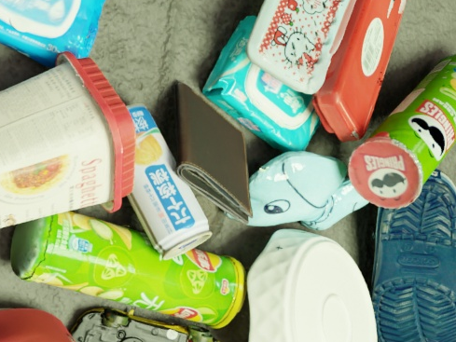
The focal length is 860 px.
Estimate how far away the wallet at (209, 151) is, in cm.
79.7
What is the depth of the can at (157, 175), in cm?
76.3
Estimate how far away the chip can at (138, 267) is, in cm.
78.4
